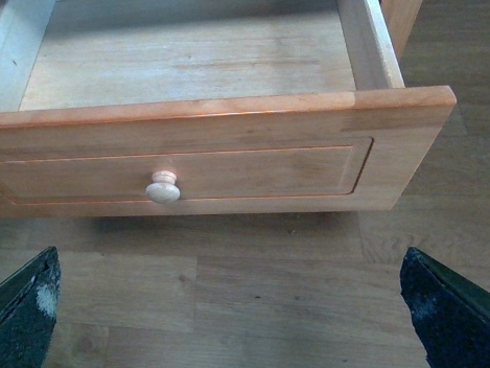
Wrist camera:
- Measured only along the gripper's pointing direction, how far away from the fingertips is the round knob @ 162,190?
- About 17.5 cm.
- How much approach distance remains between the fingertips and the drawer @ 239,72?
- About 32.1 cm.
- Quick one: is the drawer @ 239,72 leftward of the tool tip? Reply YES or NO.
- NO.
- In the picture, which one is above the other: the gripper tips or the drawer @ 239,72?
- The drawer @ 239,72.
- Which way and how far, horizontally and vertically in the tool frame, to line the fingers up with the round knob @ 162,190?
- Left: 2.7 cm / down: 9.8 cm.
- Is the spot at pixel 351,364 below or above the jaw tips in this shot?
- Below.
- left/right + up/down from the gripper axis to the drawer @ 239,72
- Right: 4.2 cm / down: 5.7 cm.
